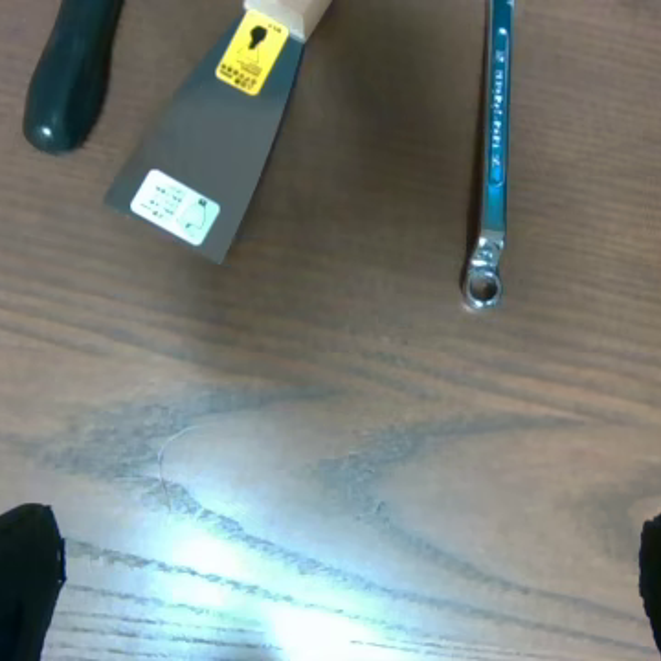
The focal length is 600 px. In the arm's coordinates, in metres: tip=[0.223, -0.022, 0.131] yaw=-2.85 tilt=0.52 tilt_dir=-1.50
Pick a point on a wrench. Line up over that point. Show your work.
Wrench: at (481, 281)
Where the gripper would land: (308, 434)
Error right in the picture ≈ 0.069 m
Error up in the picture ≈ 0.061 m
Picture right, in the arm's axes = (cos(yaw), sin(yaw)) = (cos(-2.85), sin(-2.85)) = (-0.958, -0.287)
Picture up, in the arm's axes = (-sin(yaw), cos(yaw)) = (0.287, -0.958)
Move = error right · picture right + error up · picture up = 0.069 · (-0.958, -0.287) + 0.061 · (0.287, -0.958) = (-0.049, -0.078) m
Goal = tip + move = (0.223, -0.022) + (-0.049, -0.078) = (0.174, -0.100) m
Distance to move = √((-0.049)² + (-0.078)²) = 0.092 m
Lined up to begin with (within 0.02 m)? 0.092 ≥ 0.02, so no
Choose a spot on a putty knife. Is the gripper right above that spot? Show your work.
Putty knife: at (188, 180)
Where the gripper would land: (308, 434)
Error right in the picture ≈ -0.047 m
Error up in the picture ≈ 0.097 m
Picture right, in the arm's axes = (cos(yaw), sin(yaw)) = (cos(-2.85), sin(-2.85)) = (-0.958, -0.287)
Picture up, in the arm's axes = (-sin(yaw), cos(yaw)) = (0.287, -0.958)
Move = error right · picture right + error up · picture up = -0.047 · (-0.958, -0.287) + 0.097 · (0.287, -0.958) = (0.073, -0.079) m
Goal = tip + move = (0.223, -0.022) + (0.073, -0.079) = (0.296, -0.101) m
Distance to move = √(0.073² + (-0.079)²) = 0.108 m
Lined up (within 0.02 m)? 0.108 ≥ 0.02, so no
